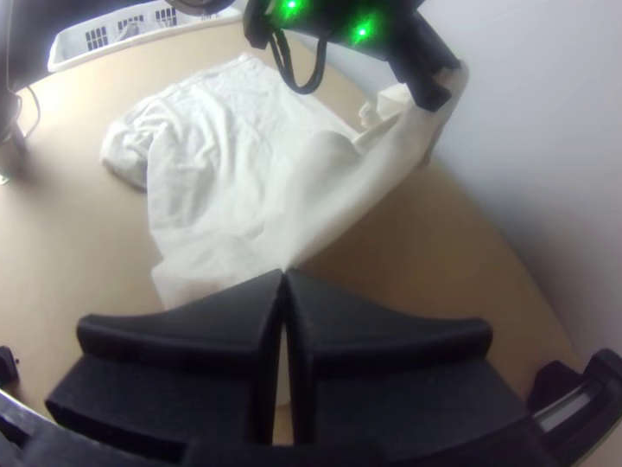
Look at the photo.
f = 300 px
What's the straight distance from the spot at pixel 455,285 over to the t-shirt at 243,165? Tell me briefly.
Roughly 345 millimetres.
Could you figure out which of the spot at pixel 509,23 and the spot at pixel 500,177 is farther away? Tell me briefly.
Farther: the spot at pixel 500,177
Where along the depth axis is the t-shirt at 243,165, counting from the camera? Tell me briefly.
398 millimetres.
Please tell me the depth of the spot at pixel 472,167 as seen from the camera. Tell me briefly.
543 millimetres.
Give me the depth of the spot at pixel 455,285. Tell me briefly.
Close to 382 millimetres.
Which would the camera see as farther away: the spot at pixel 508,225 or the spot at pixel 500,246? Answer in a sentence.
The spot at pixel 508,225 is the more distant one.
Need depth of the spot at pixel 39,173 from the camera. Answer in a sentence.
That's 309 millimetres.
